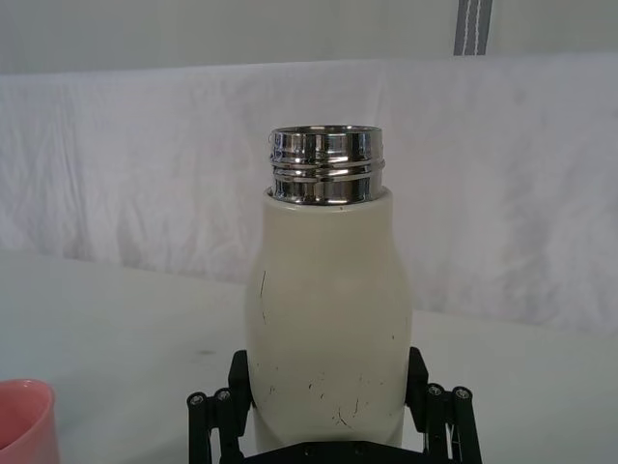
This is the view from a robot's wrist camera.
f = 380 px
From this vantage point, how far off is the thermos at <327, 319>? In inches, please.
Looking through the camera, the thermos at <327, 319> is about 5.2 in away.
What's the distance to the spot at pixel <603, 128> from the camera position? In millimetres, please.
The estimated depth of the spot at pixel <603, 128> from the camera is 431 mm.
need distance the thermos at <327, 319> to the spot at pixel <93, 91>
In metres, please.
The distance of the thermos at <327, 319> from the spot at pixel <93, 91> is about 0.665 m.
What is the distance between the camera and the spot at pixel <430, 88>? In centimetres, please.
Along the camera's viewing axis, the spot at pixel <430, 88> is 47.0 cm out.
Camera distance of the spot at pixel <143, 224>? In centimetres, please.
From the viewpoint of this photo, the spot at pixel <143, 224> is 66.6 cm away.
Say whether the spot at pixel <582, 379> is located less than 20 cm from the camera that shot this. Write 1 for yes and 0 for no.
0
